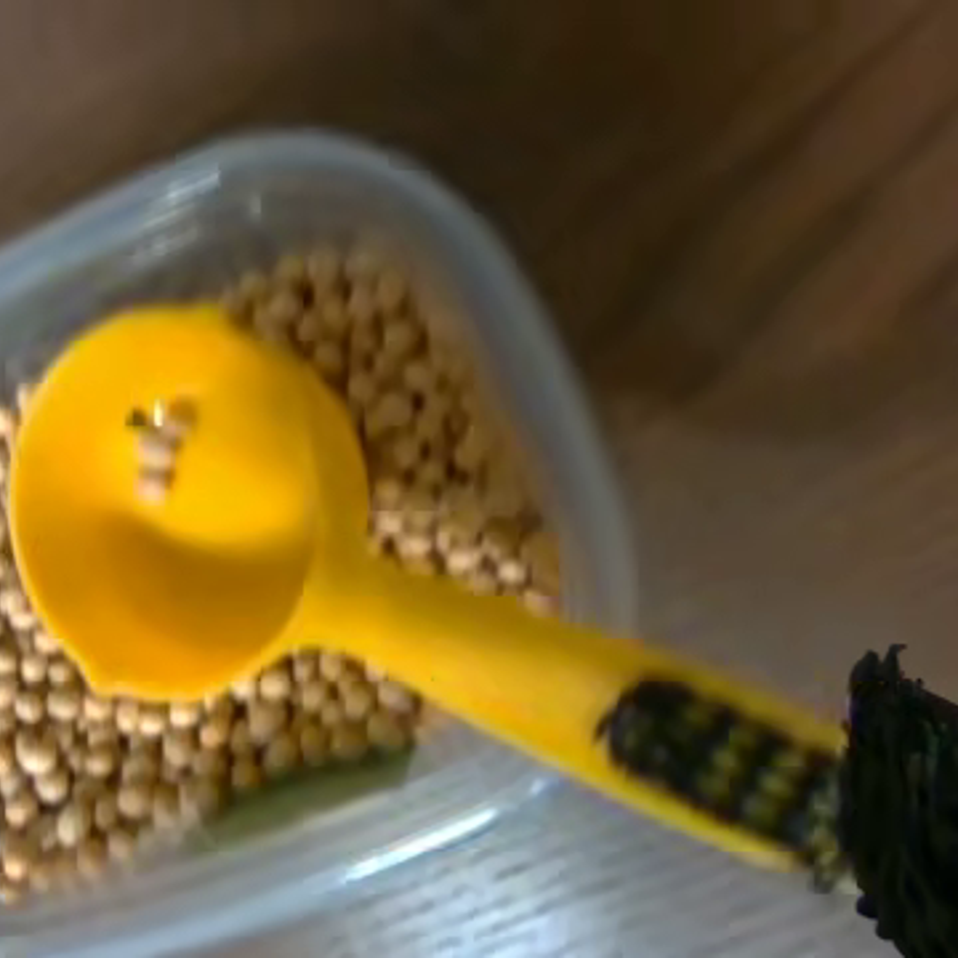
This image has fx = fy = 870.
**Question:** Along the tool's pointing axis, how far past the tip is the yellow scoop at [208, 573] (m)? Number only.
**Answer:** 0.074

**Question:** To center the gripper on the yellow scoop at [208, 573], go left or right?
**Answer:** left

